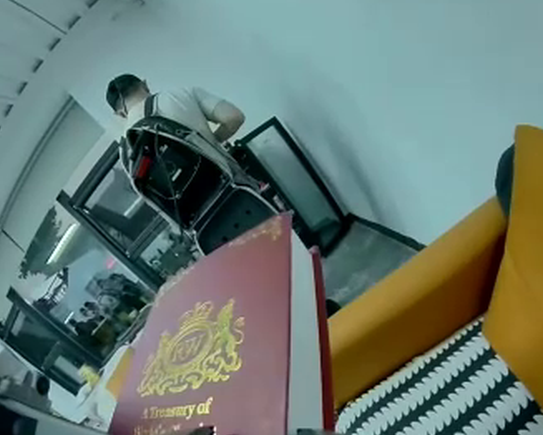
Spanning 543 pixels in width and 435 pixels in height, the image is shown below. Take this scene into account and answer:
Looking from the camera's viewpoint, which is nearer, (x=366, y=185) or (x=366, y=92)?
(x=366, y=92)

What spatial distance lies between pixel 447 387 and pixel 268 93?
167.0 centimetres

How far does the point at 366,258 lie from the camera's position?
1.464 m

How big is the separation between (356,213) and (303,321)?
1.752 metres

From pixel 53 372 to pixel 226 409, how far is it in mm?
3812

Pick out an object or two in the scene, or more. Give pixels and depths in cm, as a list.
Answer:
- book (228,371): 10.6 cm
- seat (475,402): 27.3 cm

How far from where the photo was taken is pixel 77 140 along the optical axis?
6.349ft

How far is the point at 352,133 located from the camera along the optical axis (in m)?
1.107

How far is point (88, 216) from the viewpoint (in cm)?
209.4

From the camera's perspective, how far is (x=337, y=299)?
4.356ft

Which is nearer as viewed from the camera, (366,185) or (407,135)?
(407,135)

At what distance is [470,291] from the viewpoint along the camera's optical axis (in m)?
0.405

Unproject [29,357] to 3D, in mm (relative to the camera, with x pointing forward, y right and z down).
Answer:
(2013, -3073, 1496)

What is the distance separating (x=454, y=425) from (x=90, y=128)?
9.011 ft

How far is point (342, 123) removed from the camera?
1.117 m

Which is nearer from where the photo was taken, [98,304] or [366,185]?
[366,185]

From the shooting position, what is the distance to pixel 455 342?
0.399 meters

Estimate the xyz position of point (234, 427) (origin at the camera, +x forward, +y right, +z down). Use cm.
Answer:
(8.3, -1.6, 9.0)
